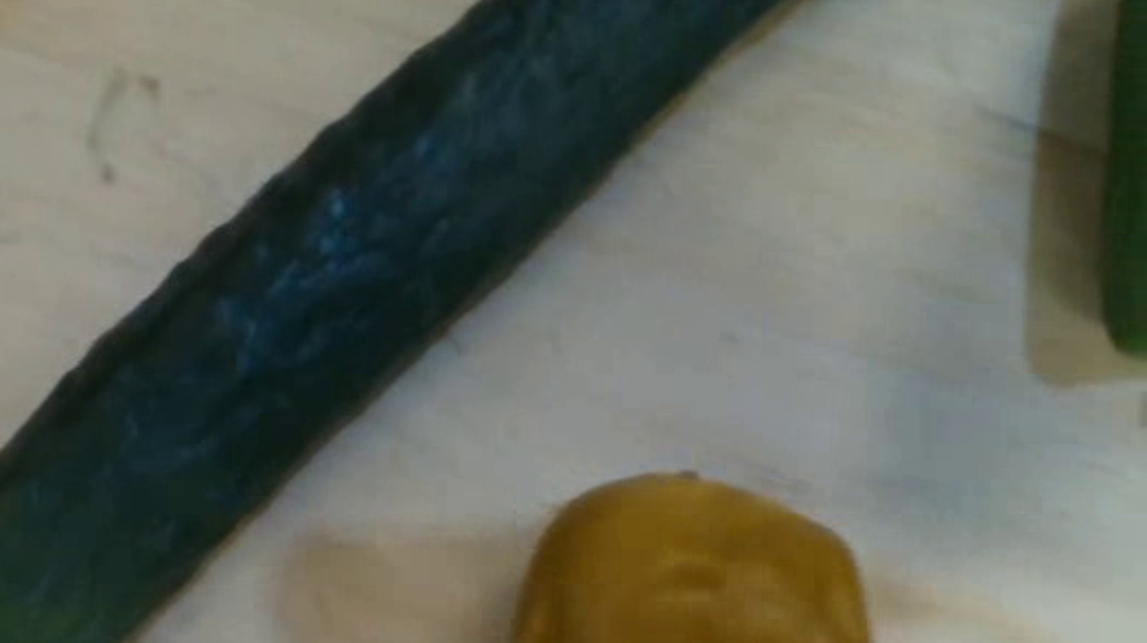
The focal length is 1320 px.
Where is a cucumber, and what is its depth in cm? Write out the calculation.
Pixel: (303, 305)
Edge pixels: (213, 233), (370, 394)
Span in pixels = √((370 - 213)² + (394 - 233)²) = 225 px
True span ≈ 3.8 cm
Depth = focal length × true span / span in pixels = 1320 × 3.8 / 225 = 22.3 cm
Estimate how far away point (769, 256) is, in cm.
24.3
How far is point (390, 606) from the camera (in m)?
0.249
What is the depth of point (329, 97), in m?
0.255
